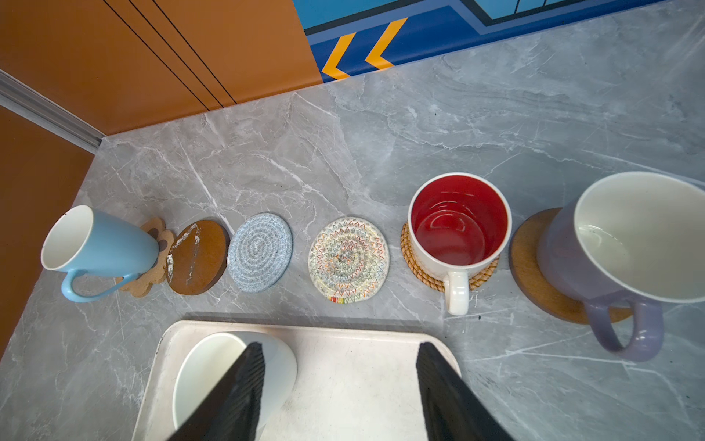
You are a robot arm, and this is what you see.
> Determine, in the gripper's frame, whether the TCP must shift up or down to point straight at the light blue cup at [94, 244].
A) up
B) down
B
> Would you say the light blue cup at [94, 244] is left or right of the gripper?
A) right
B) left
B
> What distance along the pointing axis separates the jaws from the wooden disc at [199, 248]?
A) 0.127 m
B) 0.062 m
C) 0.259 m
C
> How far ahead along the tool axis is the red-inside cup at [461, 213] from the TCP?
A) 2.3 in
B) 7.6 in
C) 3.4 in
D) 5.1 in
B
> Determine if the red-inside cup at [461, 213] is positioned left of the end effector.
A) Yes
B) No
B
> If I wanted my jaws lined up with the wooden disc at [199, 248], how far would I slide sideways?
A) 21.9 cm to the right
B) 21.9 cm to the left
B
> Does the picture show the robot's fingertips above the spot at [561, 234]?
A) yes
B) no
B
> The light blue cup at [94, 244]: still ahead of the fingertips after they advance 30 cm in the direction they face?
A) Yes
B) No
B
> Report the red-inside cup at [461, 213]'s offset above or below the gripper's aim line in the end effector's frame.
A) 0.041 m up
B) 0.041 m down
B
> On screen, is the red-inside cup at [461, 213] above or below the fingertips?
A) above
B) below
A
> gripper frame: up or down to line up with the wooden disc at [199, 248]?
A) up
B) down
B
